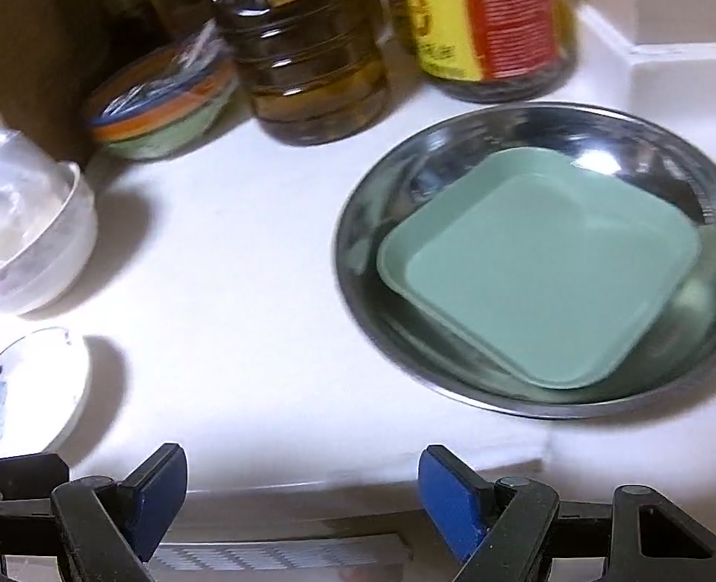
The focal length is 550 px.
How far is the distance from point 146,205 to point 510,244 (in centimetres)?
28.3

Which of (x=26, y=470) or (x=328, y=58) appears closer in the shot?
(x=26, y=470)

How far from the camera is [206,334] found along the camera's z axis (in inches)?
11.97

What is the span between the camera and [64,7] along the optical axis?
0.44m

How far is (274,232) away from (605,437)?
0.23m

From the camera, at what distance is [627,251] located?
0.27 metres

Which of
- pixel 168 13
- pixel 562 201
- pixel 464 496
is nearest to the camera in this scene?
pixel 464 496

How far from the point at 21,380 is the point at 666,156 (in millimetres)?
410

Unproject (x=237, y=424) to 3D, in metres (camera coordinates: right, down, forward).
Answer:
(-0.057, 0.064, 0.257)

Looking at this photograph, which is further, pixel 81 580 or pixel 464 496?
pixel 464 496

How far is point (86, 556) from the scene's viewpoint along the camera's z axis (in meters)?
0.06

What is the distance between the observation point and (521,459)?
21.3 centimetres

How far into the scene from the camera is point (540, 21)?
34.7 centimetres

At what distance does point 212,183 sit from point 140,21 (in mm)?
260

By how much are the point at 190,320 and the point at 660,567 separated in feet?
0.95

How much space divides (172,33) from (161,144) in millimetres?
184

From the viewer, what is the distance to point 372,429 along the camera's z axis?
240 millimetres

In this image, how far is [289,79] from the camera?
375 millimetres

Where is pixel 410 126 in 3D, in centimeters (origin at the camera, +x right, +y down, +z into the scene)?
(4.1, -12.3, 40.3)

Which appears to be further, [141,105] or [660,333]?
[141,105]

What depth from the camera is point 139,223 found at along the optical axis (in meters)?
0.40

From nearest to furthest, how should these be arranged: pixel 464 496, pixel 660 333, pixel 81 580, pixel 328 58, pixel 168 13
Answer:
pixel 81 580, pixel 464 496, pixel 660 333, pixel 328 58, pixel 168 13

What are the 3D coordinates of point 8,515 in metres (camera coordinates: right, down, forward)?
(-0.056, 0.036, 0.071)
